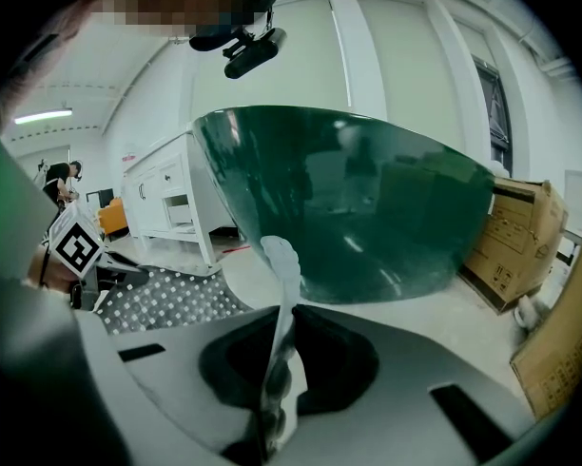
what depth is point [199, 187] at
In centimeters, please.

69.8 cm

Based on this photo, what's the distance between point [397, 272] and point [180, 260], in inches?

48.7 in

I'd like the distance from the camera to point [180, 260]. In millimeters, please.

883 mm

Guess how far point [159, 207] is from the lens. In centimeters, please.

78.6 cm

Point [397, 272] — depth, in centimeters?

36.6 cm

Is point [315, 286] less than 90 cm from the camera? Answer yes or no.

yes

